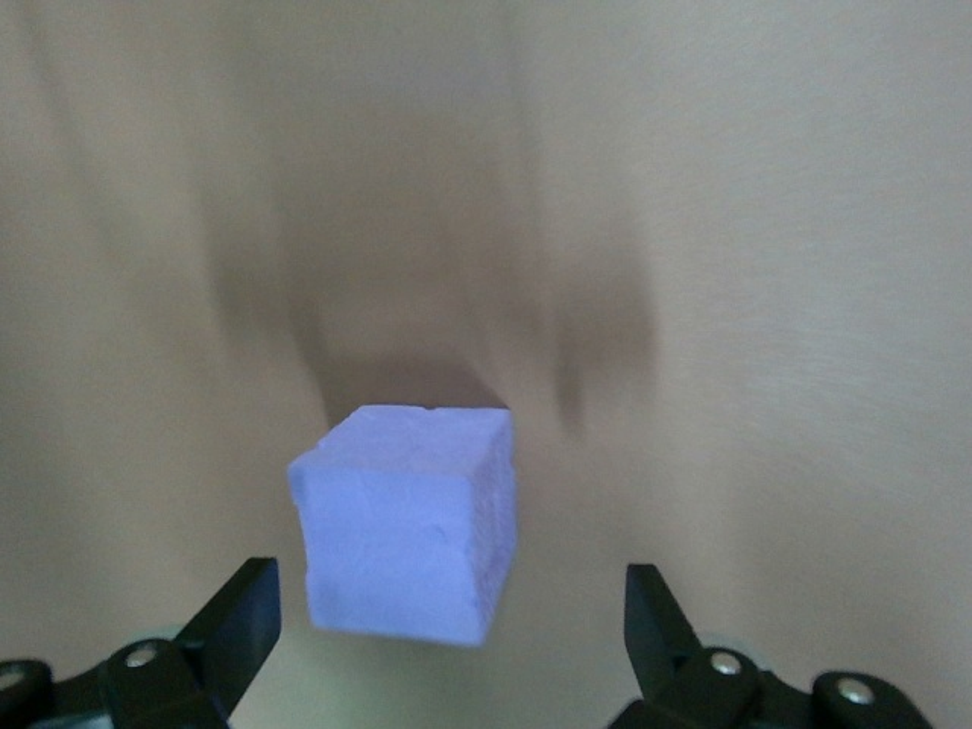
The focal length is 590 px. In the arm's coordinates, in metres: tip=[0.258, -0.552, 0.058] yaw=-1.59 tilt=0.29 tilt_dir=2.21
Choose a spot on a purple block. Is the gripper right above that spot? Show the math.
Purple block: at (406, 492)
Spot straight below the gripper: (465, 568)
Gap right in the image ~ -0.017 m
Gap up in the image ~ 0.024 m
Image right, in the arm's axes = (cos(yaw), sin(yaw)) = (cos(-1.59), sin(-1.59)) = (-0.019, -1.000)
Image up, in the arm's axes = (-sin(yaw), cos(yaw)) = (1.000, -0.019)
Move = gap right * image right + gap up * image up = -0.017 * (-0.019, -1.000) + 0.024 * (1.000, -0.019) = (0.024, 0.017) m
Goal = tip + move = (0.258, -0.552) + (0.024, 0.017) = (0.282, -0.535) m
Length of the move = sqrt(0.024**2 + 0.017**2) = 0.029 m
Lined up (within 0.02 m)? 0.029 >= 0.02, so no
